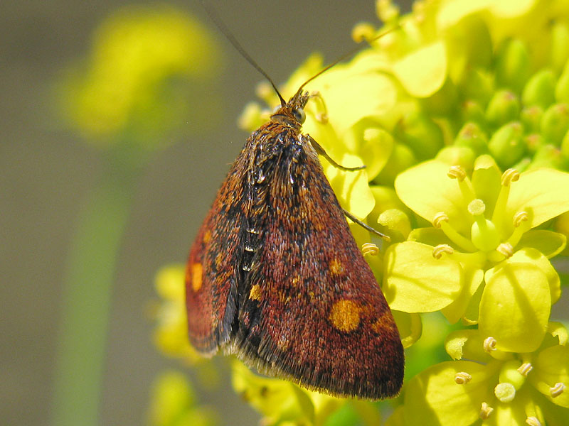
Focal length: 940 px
Q: the depth at the yellow petal at pixel (515, 307)? (Unit: centimetres) Tell me briefly.
A: 2.8 cm or so.
Q: Checking: how far is the flower stamen at pixel (504, 194) from the yellow petal at pixel (515, 307)? (Unit: centimetres) Tell me briefly.
A: 0.4 cm
Q: Depth of the flower stamen at pixel (504, 194) from the viewer? (Unit: centimetres) Tell me briefly.
A: Maybe 3.1 cm.
